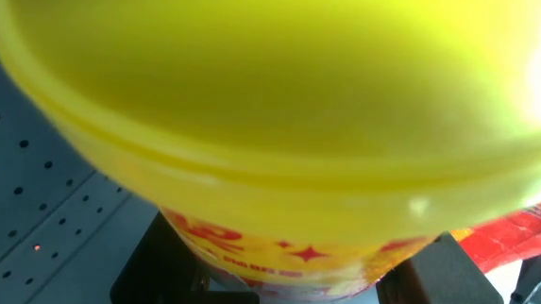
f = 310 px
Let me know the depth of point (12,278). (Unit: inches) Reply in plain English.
Looks like 9.0 inches.
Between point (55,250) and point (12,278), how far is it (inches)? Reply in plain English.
Around 1.3 inches.
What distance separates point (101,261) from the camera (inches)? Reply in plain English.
Roughly 10.4 inches.
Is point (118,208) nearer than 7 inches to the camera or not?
no
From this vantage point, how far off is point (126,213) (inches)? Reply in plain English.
The depth is 11.4 inches.
